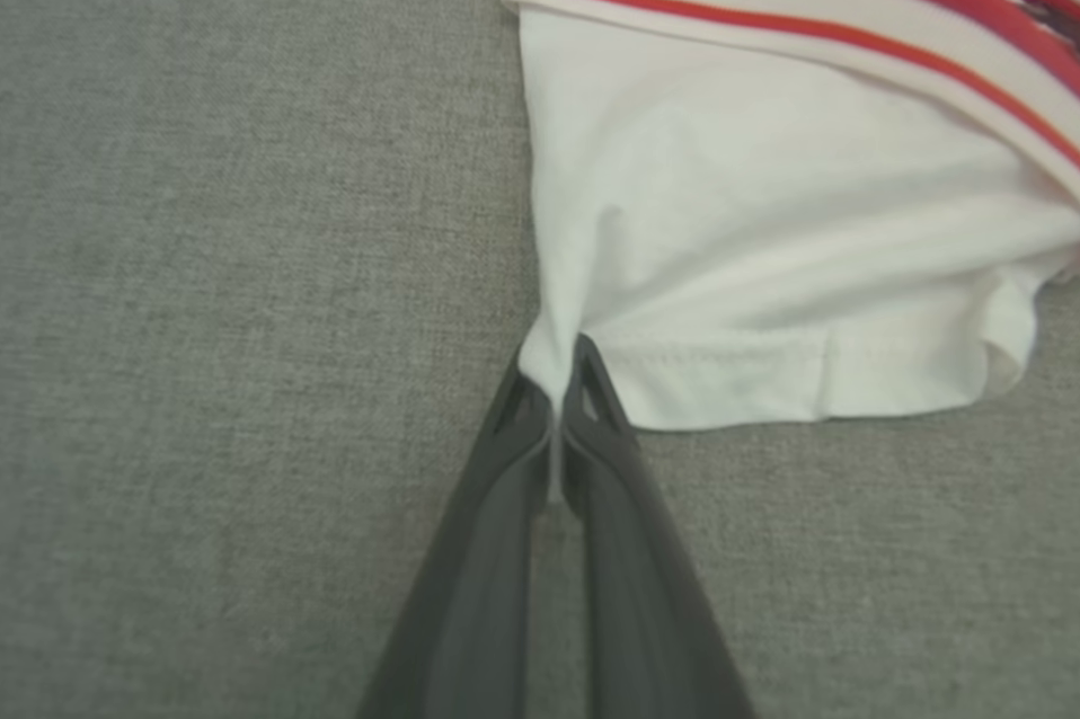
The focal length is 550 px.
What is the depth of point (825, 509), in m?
0.099
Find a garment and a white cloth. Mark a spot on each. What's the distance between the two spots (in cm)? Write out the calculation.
Garment: at (847, 143), depth ≈ 10.6 cm
White cloth: at (806, 241), depth ≈ 10.5 cm
Gap across the image ≈ 2.1 cm
Depth gap = 10.6 − 10.5 = 0.1 cm
Straight-line distance = √(gap across the image² + depth gap²) = √(2.1² + 0.1²) = 2.1 cm
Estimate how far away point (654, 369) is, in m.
0.102
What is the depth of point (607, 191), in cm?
9.8
